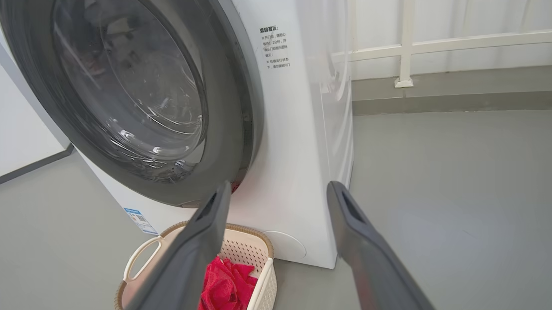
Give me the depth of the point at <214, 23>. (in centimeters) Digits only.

26.7

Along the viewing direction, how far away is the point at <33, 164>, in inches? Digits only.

61.5

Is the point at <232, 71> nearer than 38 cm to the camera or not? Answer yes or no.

yes

